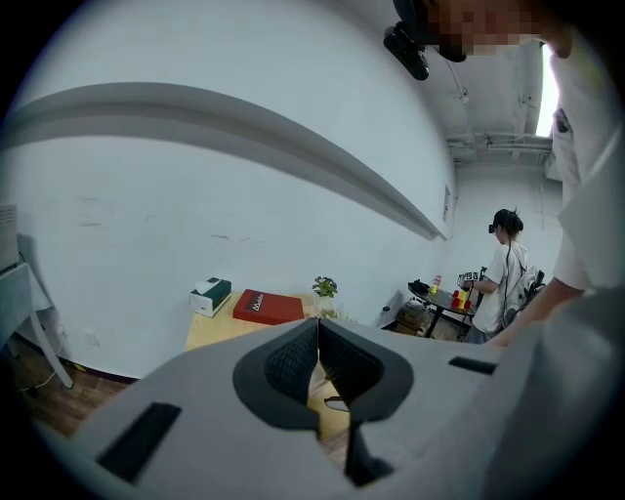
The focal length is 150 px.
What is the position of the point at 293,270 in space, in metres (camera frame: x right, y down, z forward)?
(-0.111, 0.113, 0.759)

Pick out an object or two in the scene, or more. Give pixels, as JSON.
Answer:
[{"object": "person", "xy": [507, 273]}]

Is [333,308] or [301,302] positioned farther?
[301,302]

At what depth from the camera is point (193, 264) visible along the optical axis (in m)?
0.502

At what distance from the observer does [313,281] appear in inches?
33.40

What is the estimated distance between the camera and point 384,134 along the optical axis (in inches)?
28.68

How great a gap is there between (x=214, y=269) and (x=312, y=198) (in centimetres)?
56.9

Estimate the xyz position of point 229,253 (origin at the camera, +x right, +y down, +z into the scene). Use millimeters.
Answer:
(-365, 21, 576)

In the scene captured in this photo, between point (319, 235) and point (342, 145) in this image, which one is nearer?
point (342, 145)

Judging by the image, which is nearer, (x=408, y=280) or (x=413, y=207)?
(x=413, y=207)

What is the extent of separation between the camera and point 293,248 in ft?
2.408

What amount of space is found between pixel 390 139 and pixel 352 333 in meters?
1.128

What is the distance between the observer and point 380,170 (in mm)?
750

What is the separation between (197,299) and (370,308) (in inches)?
53.72

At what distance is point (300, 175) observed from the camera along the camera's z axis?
26.19 inches

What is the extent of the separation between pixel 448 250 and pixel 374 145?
9.205ft

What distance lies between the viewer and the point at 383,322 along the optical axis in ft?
5.254

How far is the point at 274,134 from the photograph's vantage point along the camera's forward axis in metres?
0.537
